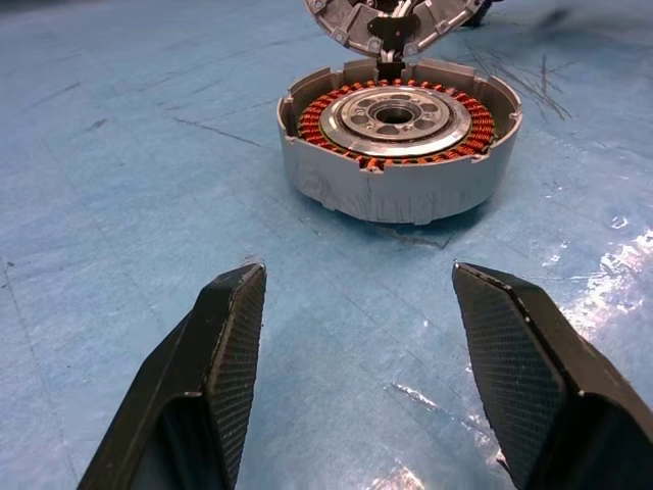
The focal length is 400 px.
the depth at the housing near (x=397, y=138)?
[A] 85 mm [B] 150 mm [C] 48 mm [D] 265 mm
B
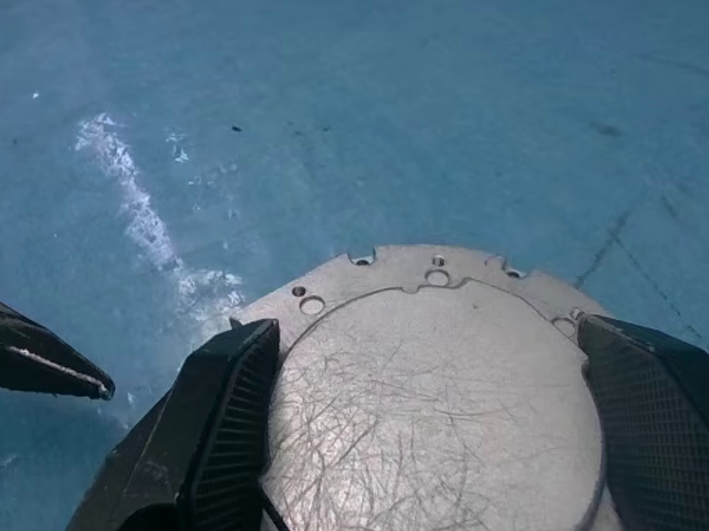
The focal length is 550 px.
the depth at the spot at pixel (x=591, y=277)?
[A] 82 mm [B] 162 mm [C] 323 mm
B
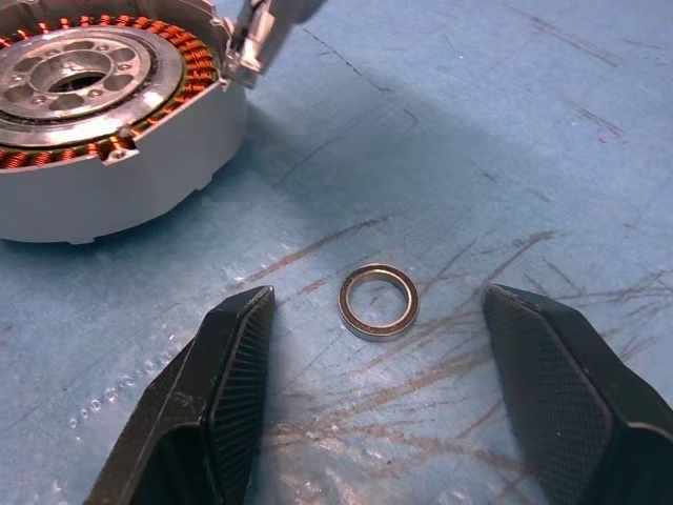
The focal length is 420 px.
the depth at the spot at pixel (x=383, y=245)?
[A] 116 mm [B] 389 mm [C] 213 mm
A
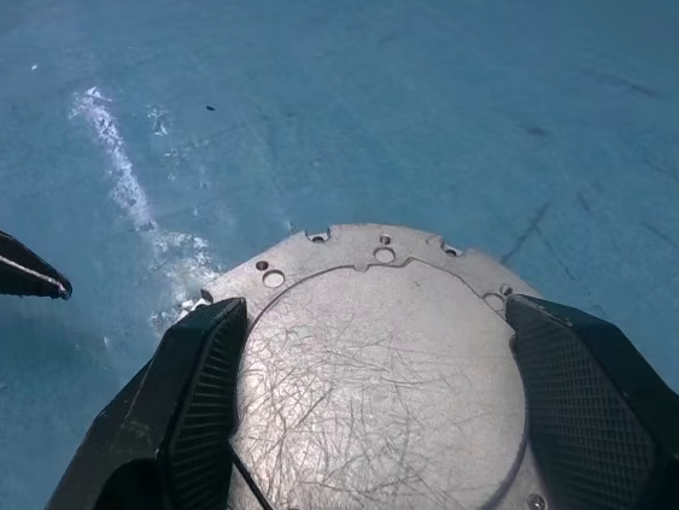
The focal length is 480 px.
the depth at the lid near (x=380, y=381)?
[A] 44 mm [B] 92 mm
B
